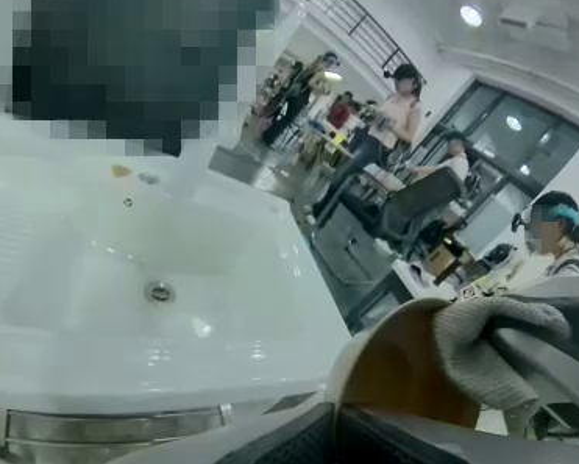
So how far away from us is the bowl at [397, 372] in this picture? Its depth is about 11.2cm.
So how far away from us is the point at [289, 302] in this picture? Its depth is about 39.3cm.
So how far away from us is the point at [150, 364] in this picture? Its depth is about 18.3cm.
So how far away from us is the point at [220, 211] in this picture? Its depth is about 50.3cm.
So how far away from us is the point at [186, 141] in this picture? Its depth is about 43.1cm.
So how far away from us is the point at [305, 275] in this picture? Its depth is about 45.1cm.
